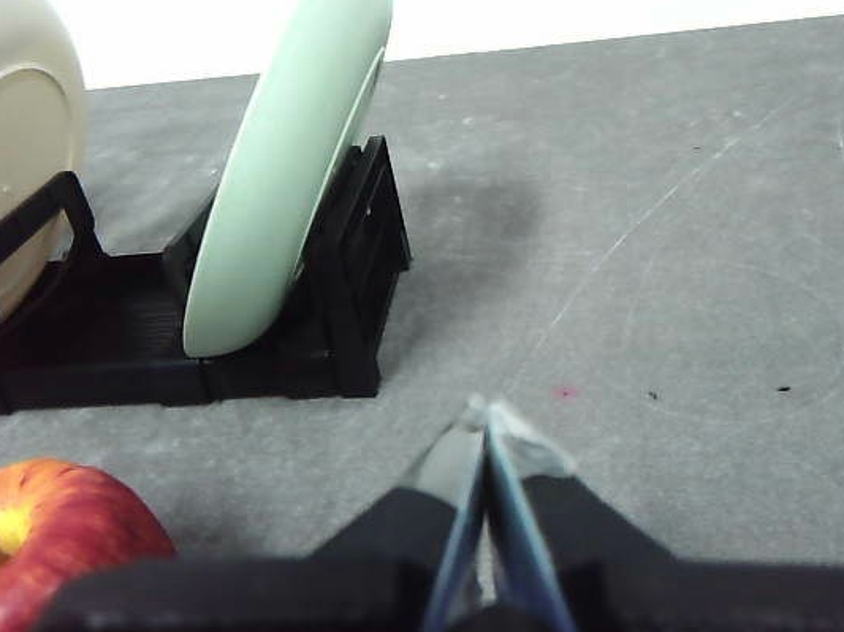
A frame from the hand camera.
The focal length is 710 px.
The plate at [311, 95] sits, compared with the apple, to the right in the photo.
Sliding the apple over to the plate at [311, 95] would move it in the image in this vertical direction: up.
